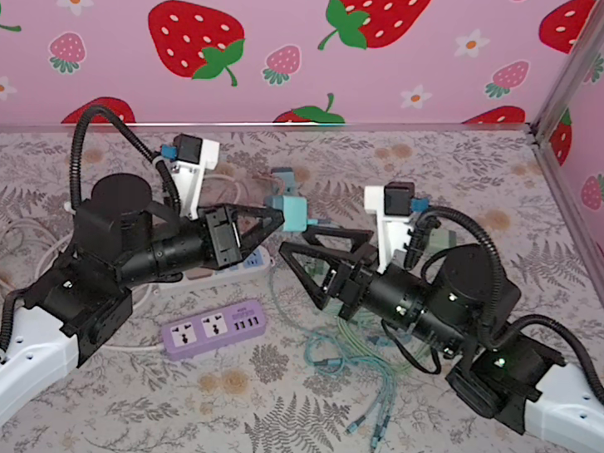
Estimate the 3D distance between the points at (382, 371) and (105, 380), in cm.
41.7
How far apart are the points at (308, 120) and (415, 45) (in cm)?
26.5
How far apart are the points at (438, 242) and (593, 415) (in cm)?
53.3
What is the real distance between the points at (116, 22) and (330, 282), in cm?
68.3
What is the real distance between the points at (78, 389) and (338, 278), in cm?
48.5
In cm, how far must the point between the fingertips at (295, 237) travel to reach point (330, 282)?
8.0
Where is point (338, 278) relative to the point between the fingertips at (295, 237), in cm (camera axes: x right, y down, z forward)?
3.5, 3.5, -7.7
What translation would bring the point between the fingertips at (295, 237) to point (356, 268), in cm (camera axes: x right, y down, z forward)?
5.0, 2.3, -8.8
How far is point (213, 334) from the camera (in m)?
0.93
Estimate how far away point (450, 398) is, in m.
0.89
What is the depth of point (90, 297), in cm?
56.5
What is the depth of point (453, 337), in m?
0.60
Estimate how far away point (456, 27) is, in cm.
110.8
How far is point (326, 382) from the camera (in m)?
0.91
